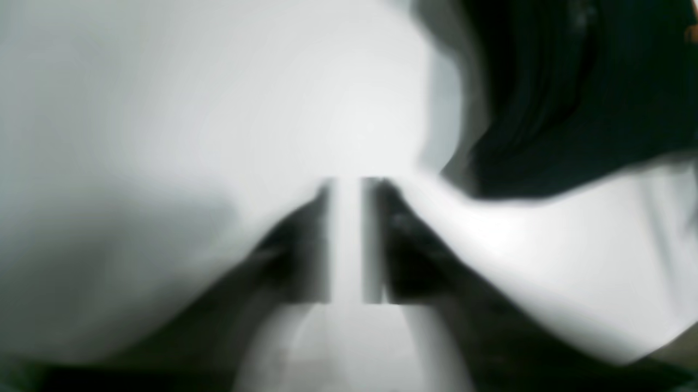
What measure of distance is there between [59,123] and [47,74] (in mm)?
31

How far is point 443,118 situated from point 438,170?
3.3cm

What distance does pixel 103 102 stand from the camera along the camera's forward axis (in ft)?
0.567

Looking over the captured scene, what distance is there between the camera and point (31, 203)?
0.163 m

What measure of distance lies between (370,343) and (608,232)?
0.173 meters

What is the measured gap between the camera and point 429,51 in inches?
7.53

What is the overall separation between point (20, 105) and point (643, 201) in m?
0.395

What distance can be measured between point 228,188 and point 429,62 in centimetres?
14.8

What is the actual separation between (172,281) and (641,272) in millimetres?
296

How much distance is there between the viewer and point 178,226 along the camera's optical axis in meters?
0.169

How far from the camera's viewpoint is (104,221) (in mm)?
166

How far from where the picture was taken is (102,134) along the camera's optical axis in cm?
17.1

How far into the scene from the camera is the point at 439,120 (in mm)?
189

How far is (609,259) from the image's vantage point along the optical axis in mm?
193

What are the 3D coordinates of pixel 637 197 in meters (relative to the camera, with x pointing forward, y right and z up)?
(0.198, 0.191, 0.001)

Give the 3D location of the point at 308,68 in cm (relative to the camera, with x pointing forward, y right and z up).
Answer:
(18.6, -2.9, 8.2)

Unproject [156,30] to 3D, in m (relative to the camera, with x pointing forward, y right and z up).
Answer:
(0.180, -0.122, 0.104)

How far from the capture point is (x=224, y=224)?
0.564ft
